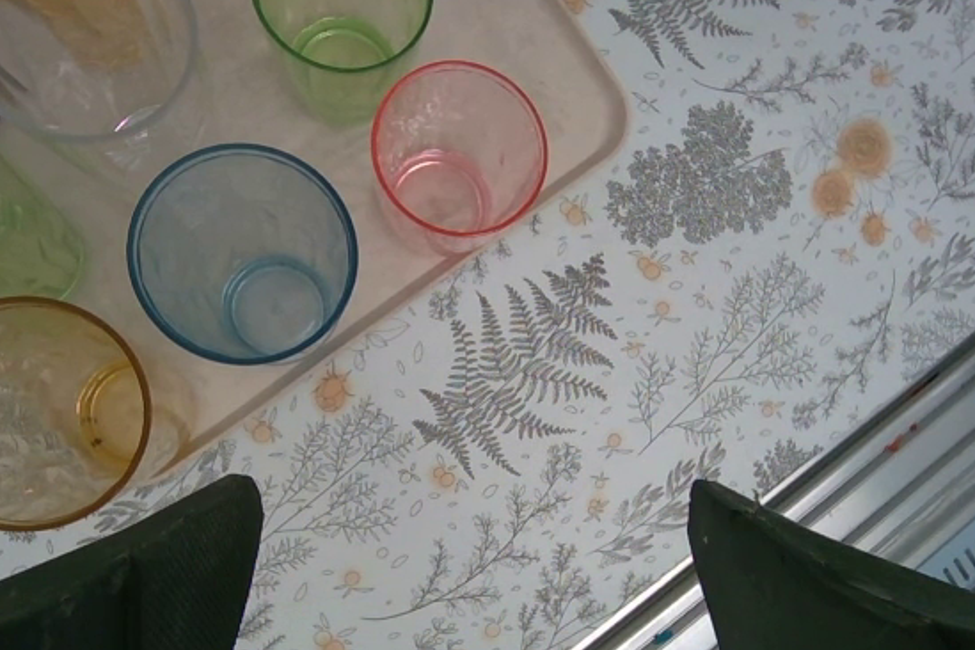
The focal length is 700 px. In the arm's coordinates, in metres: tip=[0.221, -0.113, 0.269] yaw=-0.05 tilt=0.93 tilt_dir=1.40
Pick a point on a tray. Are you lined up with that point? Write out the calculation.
Tray: at (505, 22)
Going straight down, the gripper lands at: (402, 459)
Offset right in the image ≈ 0.060 m
Offset up in the image ≈ 0.266 m
Image right, in the arm's axes = (cos(yaw), sin(yaw)) = (cos(-0.05), sin(-0.05)) = (0.999, -0.050)
Image up, in the arm's axes = (-sin(yaw), cos(yaw)) = (0.050, 0.999)
Move = offset right × image right + offset up × image up = 0.060 × (0.999, -0.050) + 0.266 × (0.050, 0.999) = (0.073, 0.263) m
Target = tip + move = (0.221, -0.113) + (0.073, 0.263) = (0.294, 0.150) m
Length of the move = √(0.073² + 0.263²) = 0.273 m
Lined up (within 0.02 m)? 0.273 ≥ 0.02, so no
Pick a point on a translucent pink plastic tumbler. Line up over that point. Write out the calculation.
Translucent pink plastic tumbler: at (459, 141)
Going straight down, the gripper lands at: (402, 459)
Offset right in the image ≈ 0.031 m
Offset up in the image ≈ 0.186 m
Image right, in the arm's axes = (cos(yaw), sin(yaw)) = (cos(-0.05), sin(-0.05)) = (0.999, -0.050)
Image up, in the arm's axes = (-sin(yaw), cos(yaw)) = (0.050, 0.999)
Move = offset right × image right + offset up × image up = 0.031 × (0.999, -0.050) + 0.186 × (0.050, 0.999) = (0.040, 0.184) m
Target = tip + move = (0.221, -0.113) + (0.040, 0.184) = (0.261, 0.071) m
Length of the move = √(0.040² + 0.184²) = 0.188 m
Lined up before the move (within 0.02 m)? 0.188 ≥ 0.02, so no
